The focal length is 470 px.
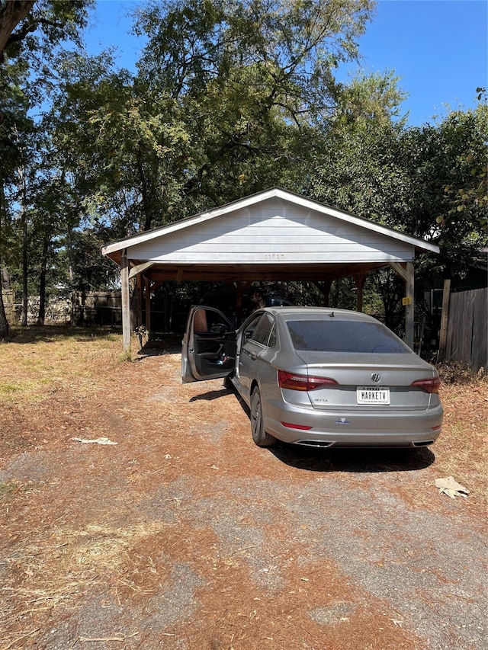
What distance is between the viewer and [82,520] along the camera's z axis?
360cm

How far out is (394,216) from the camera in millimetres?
14422

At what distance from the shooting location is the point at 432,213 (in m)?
13.5

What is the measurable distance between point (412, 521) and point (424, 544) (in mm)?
345

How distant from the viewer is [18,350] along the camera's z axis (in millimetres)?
13383

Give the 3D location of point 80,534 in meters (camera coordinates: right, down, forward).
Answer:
(-1.17, 1.50, 3.37)

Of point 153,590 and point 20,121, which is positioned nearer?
point 153,590

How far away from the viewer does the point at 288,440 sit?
14.9 ft

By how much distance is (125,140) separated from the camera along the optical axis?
49.1ft

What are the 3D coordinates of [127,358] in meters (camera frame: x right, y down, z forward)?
(-2.77, 0.80, 11.26)

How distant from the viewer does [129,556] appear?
3080mm

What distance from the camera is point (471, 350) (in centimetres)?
912

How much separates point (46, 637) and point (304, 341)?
341cm

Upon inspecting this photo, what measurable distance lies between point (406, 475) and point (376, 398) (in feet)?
2.91

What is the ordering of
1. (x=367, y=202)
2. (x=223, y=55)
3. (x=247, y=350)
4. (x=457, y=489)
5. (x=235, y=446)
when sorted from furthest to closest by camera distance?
(x=223, y=55) → (x=367, y=202) → (x=247, y=350) → (x=235, y=446) → (x=457, y=489)

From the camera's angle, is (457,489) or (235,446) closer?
(457,489)

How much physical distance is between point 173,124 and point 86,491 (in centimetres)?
1398

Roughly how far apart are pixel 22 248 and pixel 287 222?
16.6m

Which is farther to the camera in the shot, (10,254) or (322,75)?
(10,254)

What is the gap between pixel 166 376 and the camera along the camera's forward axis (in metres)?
9.77

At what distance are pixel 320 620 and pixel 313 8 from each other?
67.8 ft

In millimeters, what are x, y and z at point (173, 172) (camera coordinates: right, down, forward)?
(-2538, -5489, 16984)

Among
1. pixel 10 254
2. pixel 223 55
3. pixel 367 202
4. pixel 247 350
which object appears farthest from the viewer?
pixel 10 254
